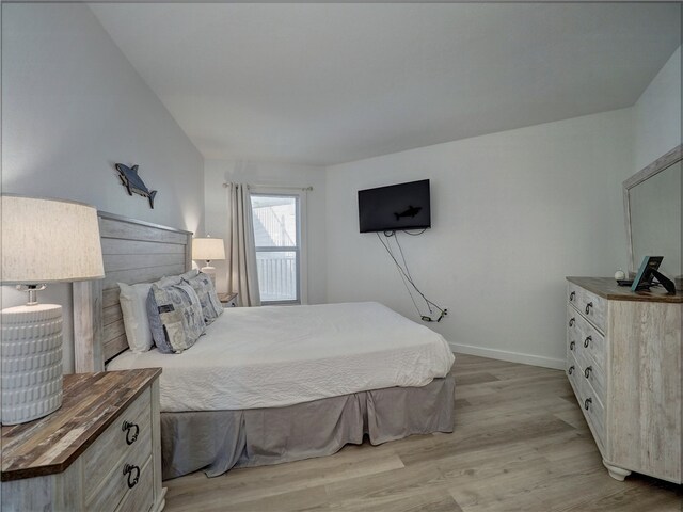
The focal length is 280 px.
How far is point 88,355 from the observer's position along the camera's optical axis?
52.5 inches

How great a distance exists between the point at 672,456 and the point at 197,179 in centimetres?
442

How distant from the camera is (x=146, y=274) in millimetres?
2053

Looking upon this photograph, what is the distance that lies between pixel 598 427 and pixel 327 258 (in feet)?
10.7

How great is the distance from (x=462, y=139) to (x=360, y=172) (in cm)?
133

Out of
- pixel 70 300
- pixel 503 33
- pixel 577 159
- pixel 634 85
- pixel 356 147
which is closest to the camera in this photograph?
pixel 70 300

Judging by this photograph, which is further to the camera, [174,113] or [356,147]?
[356,147]

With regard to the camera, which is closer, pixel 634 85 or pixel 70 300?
pixel 70 300

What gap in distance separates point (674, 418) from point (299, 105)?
3.06 metres

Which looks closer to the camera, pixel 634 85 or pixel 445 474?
pixel 445 474

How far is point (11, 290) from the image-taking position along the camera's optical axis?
41.5 inches

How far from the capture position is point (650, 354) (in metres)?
1.40

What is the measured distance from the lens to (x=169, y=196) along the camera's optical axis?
2.63 m

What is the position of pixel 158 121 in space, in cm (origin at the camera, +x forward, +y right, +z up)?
(235, -152, 112)

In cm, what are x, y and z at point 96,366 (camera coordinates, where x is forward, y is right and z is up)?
(138, -119, -54)

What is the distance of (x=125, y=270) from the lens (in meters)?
1.76

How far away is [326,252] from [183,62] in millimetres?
2775

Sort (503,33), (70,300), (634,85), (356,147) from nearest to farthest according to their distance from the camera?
1. (70,300)
2. (503,33)
3. (634,85)
4. (356,147)

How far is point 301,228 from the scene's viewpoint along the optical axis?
162 inches

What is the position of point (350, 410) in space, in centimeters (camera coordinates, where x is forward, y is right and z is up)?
(171, 5, -93)

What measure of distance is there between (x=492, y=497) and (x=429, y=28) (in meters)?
2.53

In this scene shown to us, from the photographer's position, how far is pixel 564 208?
9.16 ft

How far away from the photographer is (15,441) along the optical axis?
772 millimetres
